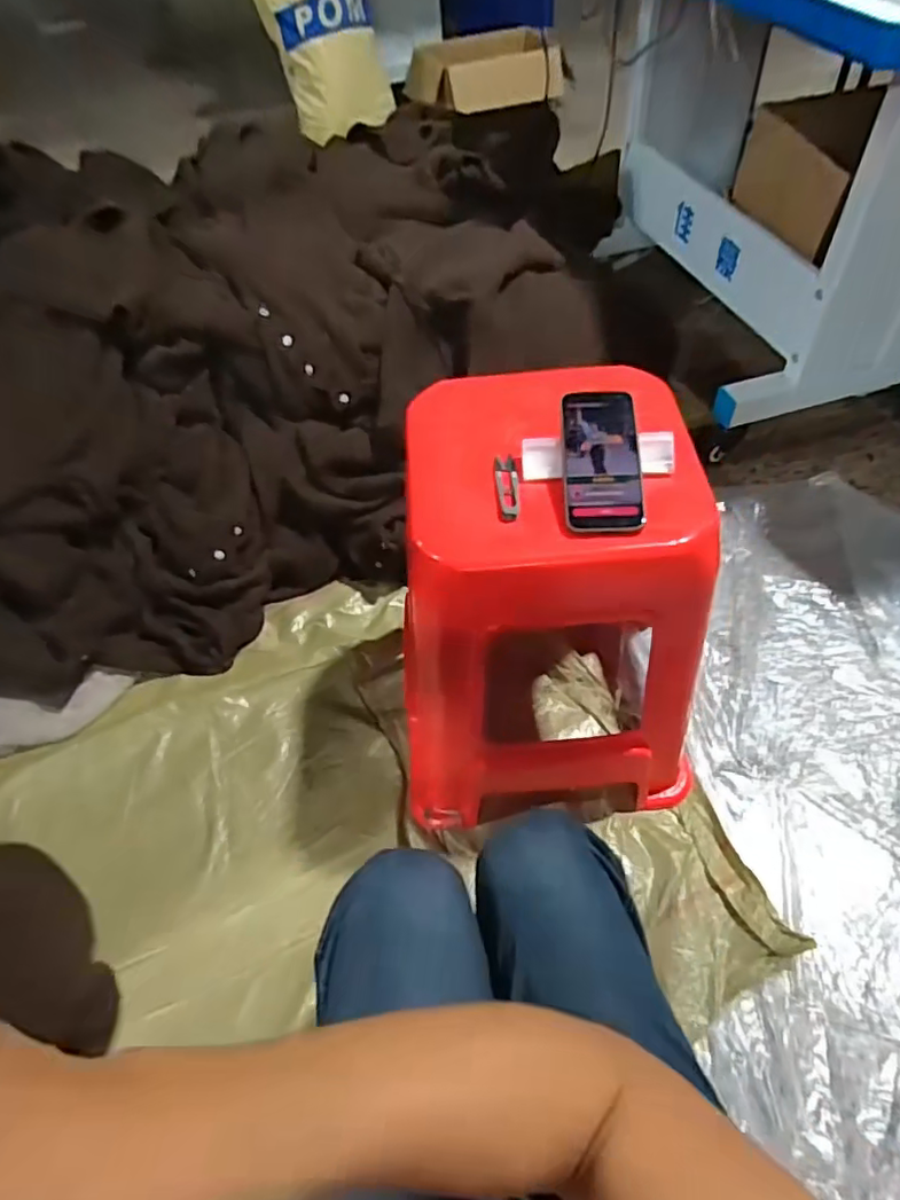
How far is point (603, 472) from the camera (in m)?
0.634
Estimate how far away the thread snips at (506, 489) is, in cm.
65.2
